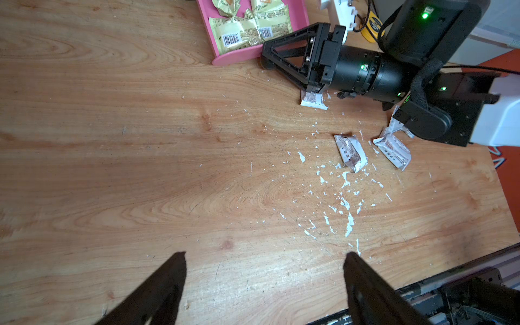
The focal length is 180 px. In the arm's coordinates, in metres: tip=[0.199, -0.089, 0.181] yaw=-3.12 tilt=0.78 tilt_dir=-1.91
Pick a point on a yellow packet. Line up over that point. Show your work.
Yellow packet: pixel (273, 22)
Where the gripper would land: (221, 228)
Offset right in the picture ≈ 0.059 m
Offset up in the picture ≈ 0.299 m
Picture right, in the arm's axes = (cos(yaw), sin(yaw)) = (cos(-3.12), sin(-3.12)) = (-1.000, -0.022)
Picture up, in the arm's axes = (-sin(yaw), cos(yaw)) = (0.022, -1.000)
Move = offset right × picture right + offset up × picture up = 0.059 × (-1.000, -0.022) + 0.299 × (0.022, -1.000) = (-0.052, -0.300) m
New position = tip + move = (0.199, -0.089) + (-0.052, -0.300) = (0.147, -0.389) m
Distance to move = √((-0.052)² + (-0.300)²) = 0.304 m
Lined up already (within 0.02 m)? 0.304 ≥ 0.02, so no
